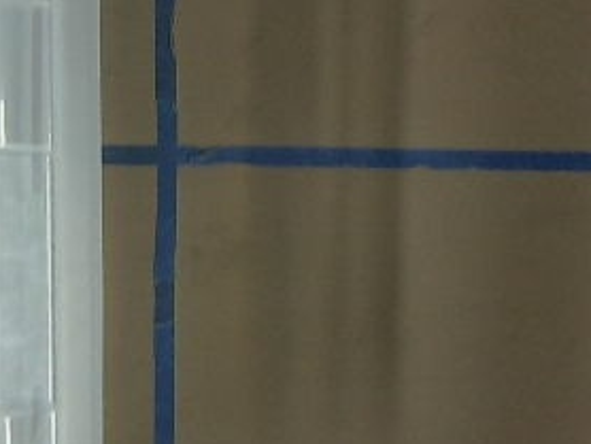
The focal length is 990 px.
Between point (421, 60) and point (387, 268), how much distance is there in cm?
10.2

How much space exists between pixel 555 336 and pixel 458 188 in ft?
0.291

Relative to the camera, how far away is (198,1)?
45.8 cm

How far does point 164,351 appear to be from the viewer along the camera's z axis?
0.486 metres

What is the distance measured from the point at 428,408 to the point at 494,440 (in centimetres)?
3.7

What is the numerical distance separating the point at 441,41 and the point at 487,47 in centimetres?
2.2

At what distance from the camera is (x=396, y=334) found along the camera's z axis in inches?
19.23

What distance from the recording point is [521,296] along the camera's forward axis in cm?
48.7

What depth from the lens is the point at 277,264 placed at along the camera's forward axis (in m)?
0.481

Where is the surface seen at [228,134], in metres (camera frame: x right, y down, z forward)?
(-0.032, -0.042, 0.469)

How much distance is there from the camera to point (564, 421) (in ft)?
1.635

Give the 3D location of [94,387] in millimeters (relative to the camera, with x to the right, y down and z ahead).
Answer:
(-61, 50, 303)

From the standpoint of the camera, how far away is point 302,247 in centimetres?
48.0

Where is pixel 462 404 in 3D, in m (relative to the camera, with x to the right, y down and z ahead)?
(0.082, 0.090, 0.495)

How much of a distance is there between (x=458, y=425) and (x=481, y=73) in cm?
17.4

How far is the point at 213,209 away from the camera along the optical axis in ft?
1.558

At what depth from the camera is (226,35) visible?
1.513 ft

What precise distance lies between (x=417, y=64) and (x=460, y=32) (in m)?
0.025
